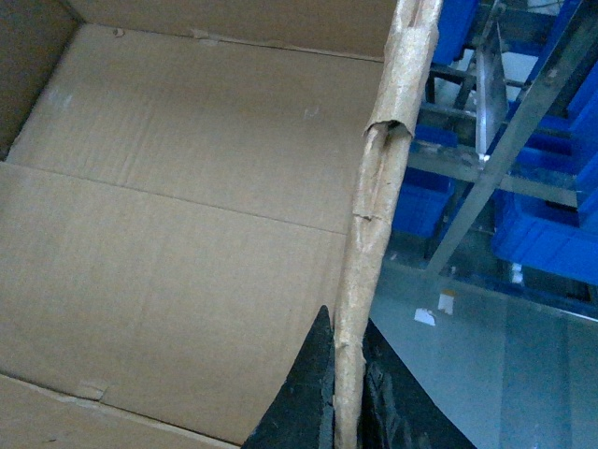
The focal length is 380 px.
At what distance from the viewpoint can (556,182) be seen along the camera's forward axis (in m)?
0.638

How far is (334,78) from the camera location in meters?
0.300

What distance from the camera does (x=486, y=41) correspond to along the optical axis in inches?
42.59

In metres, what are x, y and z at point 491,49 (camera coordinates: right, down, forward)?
(0.497, -0.499, 1.000)

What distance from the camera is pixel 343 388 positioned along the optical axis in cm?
7.4

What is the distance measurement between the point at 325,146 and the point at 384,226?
0.709 ft

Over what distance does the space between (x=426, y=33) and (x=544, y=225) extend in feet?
3.283

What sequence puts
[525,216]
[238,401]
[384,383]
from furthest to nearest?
1. [525,216]
2. [238,401]
3. [384,383]

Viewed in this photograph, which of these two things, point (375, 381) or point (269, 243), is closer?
point (375, 381)

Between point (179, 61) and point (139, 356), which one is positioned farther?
point (179, 61)

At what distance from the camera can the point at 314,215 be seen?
0.886 ft

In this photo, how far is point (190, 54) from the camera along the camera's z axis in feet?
1.059

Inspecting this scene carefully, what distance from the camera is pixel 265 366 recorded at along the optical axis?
0.791 ft

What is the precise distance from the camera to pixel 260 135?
0.294 meters

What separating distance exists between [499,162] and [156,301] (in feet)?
1.923

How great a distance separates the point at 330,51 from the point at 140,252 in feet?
0.708

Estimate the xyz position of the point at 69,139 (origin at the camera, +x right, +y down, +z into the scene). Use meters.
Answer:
(-0.193, -0.078, 0.306)
